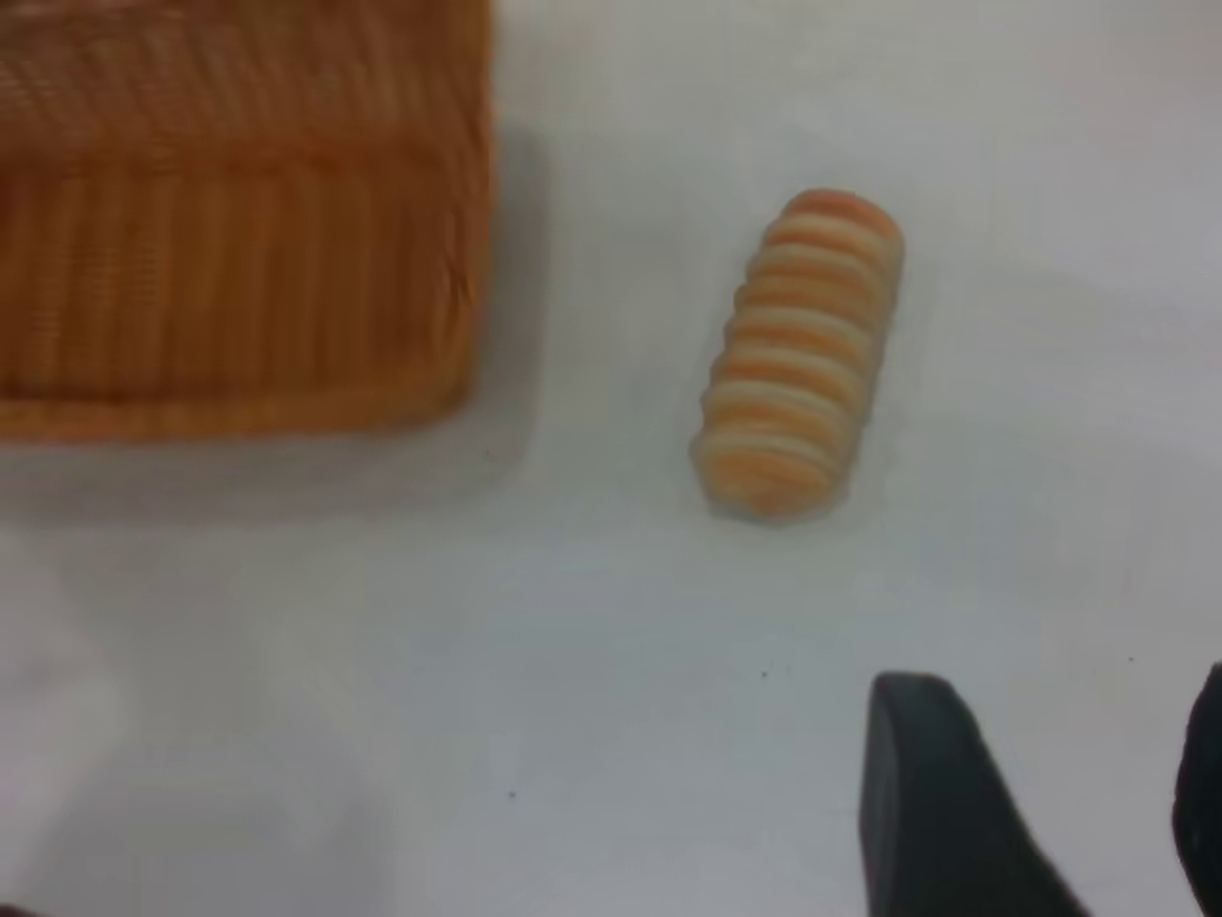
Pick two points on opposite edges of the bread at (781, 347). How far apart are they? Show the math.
Actual size ≈ 6.2 cm
Endpoints: (726, 330), (875, 377)
Apparent size = sqrt((875 - 726)^2 + (377 - 330)^2) = 156 px
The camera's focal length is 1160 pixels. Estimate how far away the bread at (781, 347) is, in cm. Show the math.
Distance from the camera = focal length * actual size / apparent size = 1160 * 6.2 / 156 = 46.1 cm
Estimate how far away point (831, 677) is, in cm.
43.7
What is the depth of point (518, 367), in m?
0.514
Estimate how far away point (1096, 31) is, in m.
0.554
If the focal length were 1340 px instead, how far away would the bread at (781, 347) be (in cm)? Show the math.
Distance from the camera = focal length * actual size / apparent size = 1340 * 6.2 / 156 = 53.3 cm
